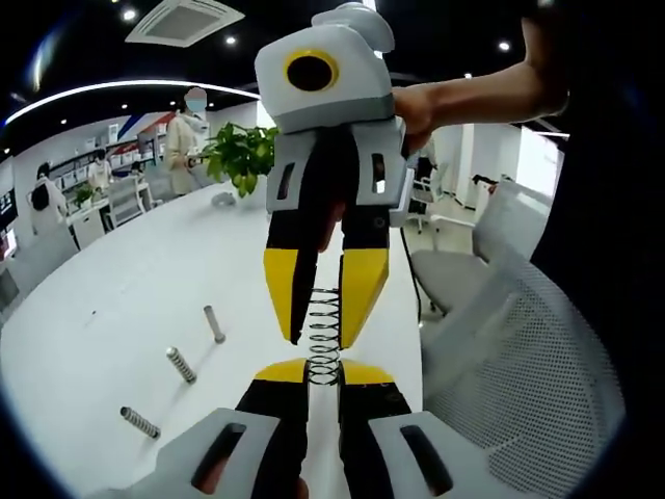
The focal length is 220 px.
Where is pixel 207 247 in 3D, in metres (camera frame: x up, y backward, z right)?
(0.028, -0.503, -0.306)

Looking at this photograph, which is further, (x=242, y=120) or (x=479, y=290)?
(x=242, y=120)

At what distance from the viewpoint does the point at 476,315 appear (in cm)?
21.2

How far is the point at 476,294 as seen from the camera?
0.213 meters

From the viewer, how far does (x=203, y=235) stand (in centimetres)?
57.1

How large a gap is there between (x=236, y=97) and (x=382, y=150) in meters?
6.769

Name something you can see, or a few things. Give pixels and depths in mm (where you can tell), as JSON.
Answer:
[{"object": "leafy green plant", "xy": [241, 154], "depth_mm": 639}, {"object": "spring", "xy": [324, 331]}]

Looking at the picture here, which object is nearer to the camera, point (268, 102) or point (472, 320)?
point (268, 102)

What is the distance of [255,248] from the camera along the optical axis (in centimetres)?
50.1

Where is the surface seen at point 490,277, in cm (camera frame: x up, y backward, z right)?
(-2.0, -19.8, 18.5)

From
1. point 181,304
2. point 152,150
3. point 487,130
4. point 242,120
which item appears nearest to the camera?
point 181,304

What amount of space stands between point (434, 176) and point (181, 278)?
3.280m

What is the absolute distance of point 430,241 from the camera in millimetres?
2585

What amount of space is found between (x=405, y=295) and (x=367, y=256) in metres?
0.295

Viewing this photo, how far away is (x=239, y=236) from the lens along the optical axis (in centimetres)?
56.2

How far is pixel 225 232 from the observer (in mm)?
586

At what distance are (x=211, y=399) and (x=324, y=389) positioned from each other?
13.1 cm

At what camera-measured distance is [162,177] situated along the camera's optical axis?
1964 mm
